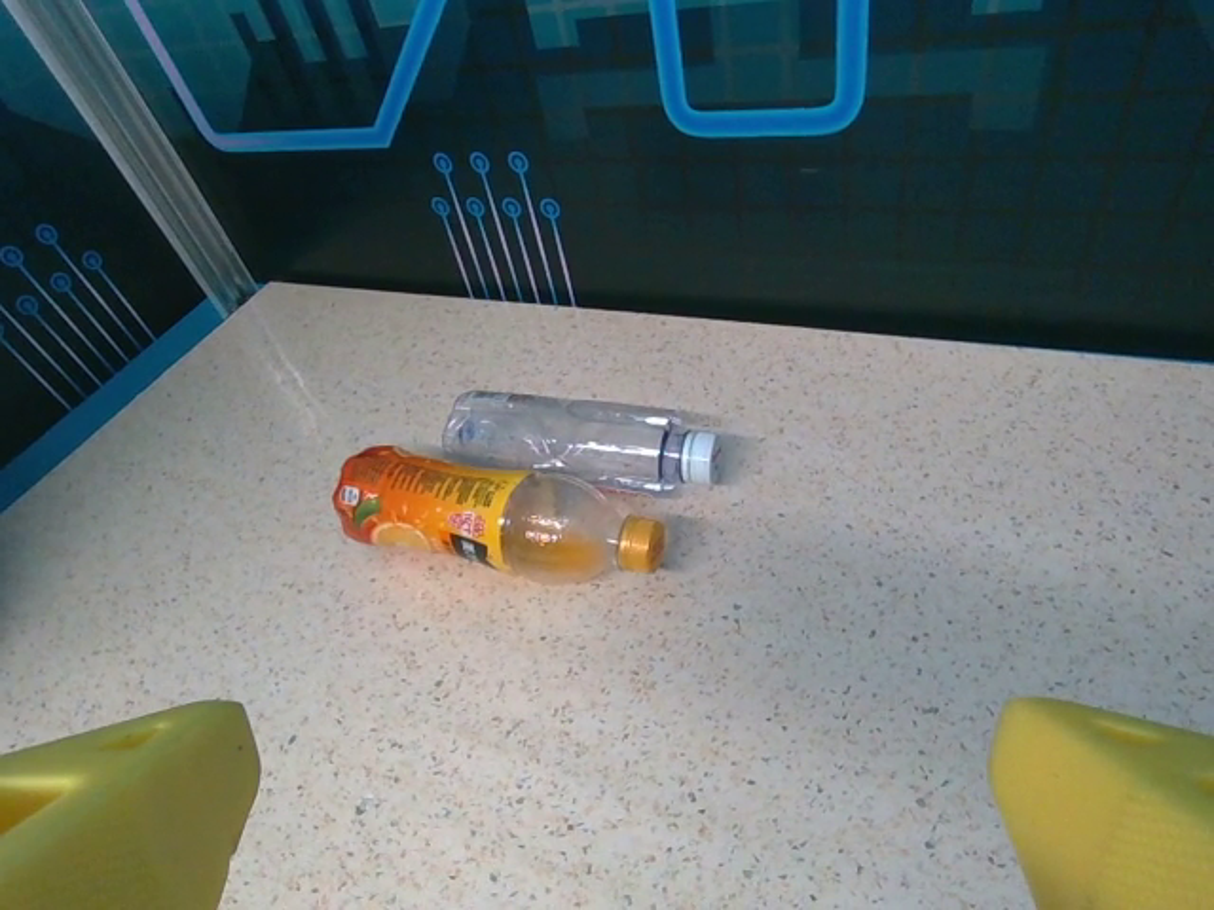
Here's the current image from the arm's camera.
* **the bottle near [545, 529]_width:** 5.5 cm
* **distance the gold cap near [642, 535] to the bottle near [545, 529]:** 5.4 cm
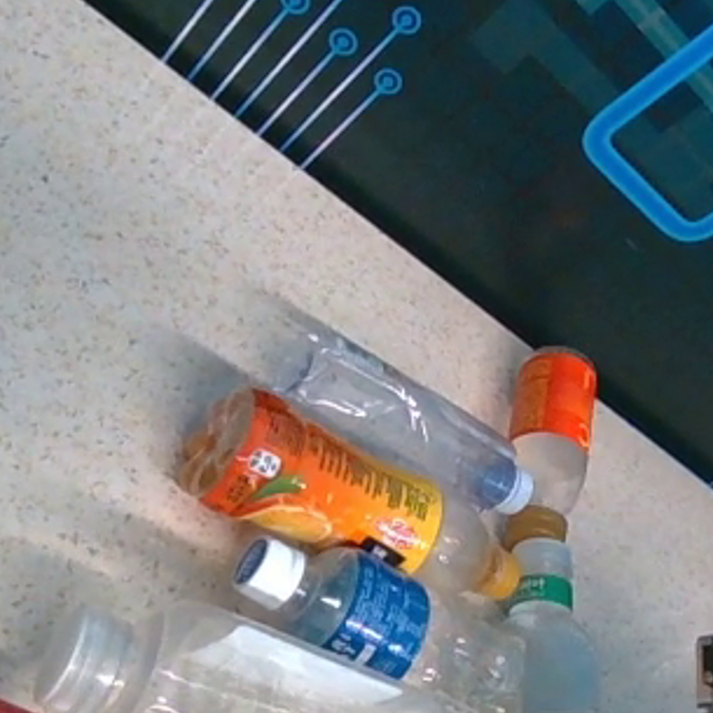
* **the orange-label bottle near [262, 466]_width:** 5.4 cm
